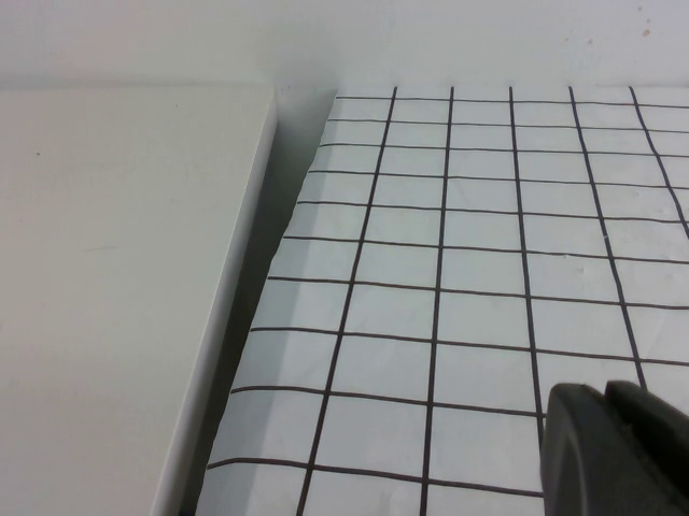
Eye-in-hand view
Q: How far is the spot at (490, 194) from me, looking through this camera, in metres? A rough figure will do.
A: 0.44 m
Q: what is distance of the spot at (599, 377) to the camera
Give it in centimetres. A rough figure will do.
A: 31 cm
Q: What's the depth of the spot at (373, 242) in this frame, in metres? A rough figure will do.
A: 0.40 m
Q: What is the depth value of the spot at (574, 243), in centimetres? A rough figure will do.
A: 39 cm
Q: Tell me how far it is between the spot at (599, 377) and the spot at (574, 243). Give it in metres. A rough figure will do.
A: 0.11 m
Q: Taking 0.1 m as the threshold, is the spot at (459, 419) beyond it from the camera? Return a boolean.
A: true
